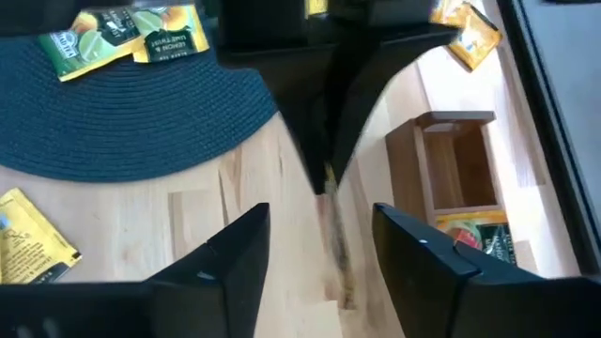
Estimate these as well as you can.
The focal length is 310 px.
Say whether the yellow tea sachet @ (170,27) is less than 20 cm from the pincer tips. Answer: no
